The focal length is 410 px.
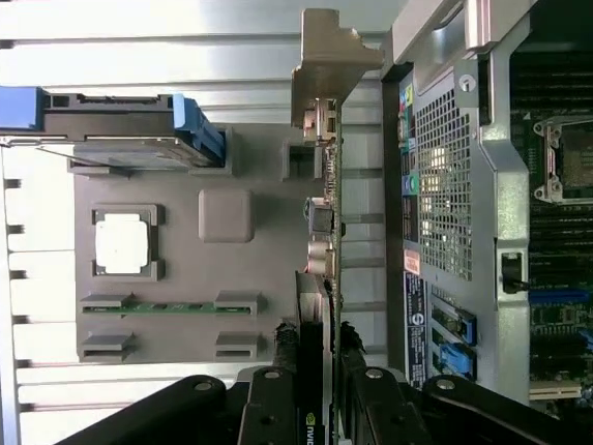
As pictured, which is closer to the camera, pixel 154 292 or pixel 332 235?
pixel 332 235

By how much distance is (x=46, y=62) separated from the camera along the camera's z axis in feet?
1.15

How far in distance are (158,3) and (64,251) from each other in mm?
232

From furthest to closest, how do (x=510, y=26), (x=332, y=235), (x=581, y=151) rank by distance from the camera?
(x=581, y=151), (x=510, y=26), (x=332, y=235)

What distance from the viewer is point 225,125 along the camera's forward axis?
12.34 inches

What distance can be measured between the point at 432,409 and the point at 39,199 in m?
0.37

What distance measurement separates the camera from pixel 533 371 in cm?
35.2

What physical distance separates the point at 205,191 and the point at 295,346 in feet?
0.36

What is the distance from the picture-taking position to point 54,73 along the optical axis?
351mm

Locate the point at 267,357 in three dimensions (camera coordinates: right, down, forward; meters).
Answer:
(-0.025, 0.118, 0.356)

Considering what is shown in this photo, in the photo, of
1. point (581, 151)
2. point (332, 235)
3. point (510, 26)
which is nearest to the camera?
point (332, 235)

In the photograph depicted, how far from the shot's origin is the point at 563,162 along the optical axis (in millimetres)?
343

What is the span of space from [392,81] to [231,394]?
0.30m

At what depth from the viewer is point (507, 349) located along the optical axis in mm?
197

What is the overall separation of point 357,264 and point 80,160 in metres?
0.23

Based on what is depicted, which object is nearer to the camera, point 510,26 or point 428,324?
point 510,26

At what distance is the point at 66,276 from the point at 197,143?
0.22 meters

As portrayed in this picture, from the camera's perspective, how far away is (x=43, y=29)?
0.35 metres

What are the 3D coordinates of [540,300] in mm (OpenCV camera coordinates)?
(211, 68, 348)

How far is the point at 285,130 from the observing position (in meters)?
0.35

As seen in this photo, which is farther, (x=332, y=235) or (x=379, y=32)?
(x=379, y=32)

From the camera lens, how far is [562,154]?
0.34 meters

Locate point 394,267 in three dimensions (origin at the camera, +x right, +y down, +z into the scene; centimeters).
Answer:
(8.4, 3.8, 34.8)
